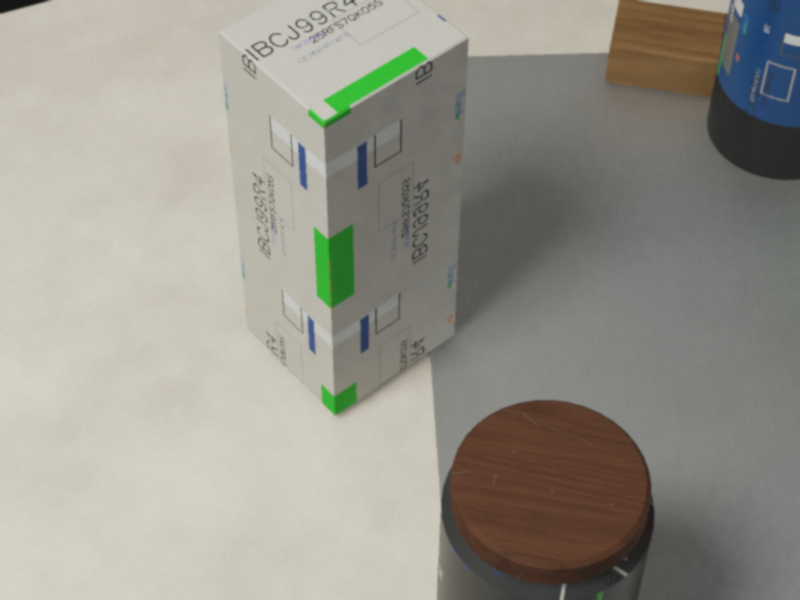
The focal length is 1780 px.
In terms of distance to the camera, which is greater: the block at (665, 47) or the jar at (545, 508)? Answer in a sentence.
In terms of distance to the camera, between the block at (665, 47) and the jar at (545, 508) the larger belongs to the block.

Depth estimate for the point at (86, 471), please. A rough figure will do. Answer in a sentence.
The camera is separated from the point at (86, 471) by 83 centimetres.

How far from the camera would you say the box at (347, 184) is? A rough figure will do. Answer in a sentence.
From the viewpoint of this photo, the box at (347, 184) is 73 centimetres away.

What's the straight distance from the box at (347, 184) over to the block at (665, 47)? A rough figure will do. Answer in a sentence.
The Euclidean distance from the box at (347, 184) to the block at (665, 47) measures 30 centimetres.

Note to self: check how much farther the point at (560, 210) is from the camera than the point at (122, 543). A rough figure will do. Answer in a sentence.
Subtracting the depth of the point at (122, 543) from that of the point at (560, 210) gives 12 centimetres.

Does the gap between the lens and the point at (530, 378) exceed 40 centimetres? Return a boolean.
true

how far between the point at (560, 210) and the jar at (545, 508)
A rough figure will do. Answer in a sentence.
The distance of the point at (560, 210) from the jar at (545, 508) is about 30 centimetres.

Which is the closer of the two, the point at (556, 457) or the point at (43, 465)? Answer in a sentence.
From the camera's viewpoint, the closer of the point at (556, 457) and the point at (43, 465) is the point at (556, 457).

